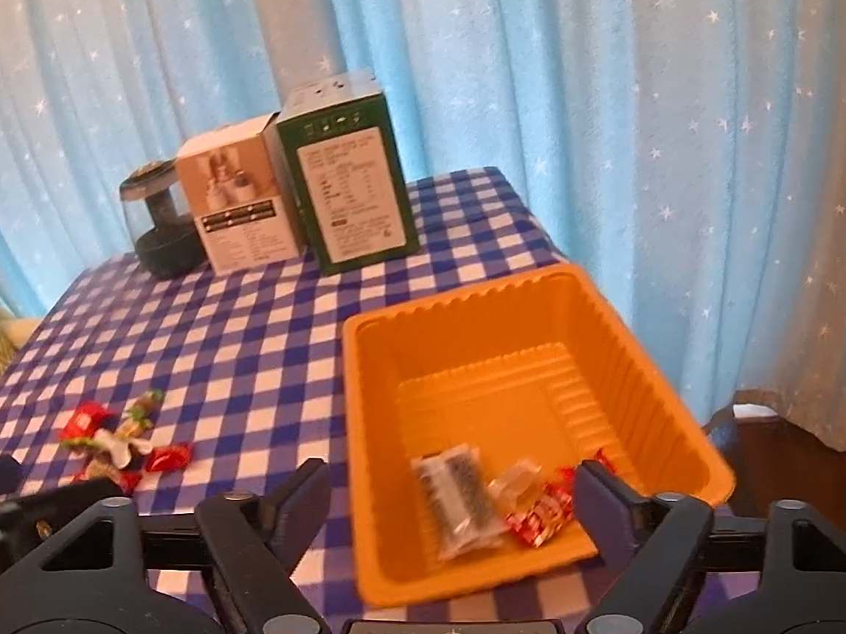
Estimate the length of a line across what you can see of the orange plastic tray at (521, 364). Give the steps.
Physical size ≈ 21.6 cm
Edges: (349, 470), (670, 387)
Apparent size = sqrt((670 - 349)^2 + (470 - 387)^2) = 332 px
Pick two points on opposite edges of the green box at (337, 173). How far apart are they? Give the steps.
Physical size ≈ 12.3 cm
Edges: (294, 185), (398, 158)
Apparent size = sqrt((398 - 294)^2 + (185 - 158)^2) = 107 px
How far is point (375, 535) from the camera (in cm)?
30.1
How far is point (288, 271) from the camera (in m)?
0.710
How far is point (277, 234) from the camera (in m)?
0.713
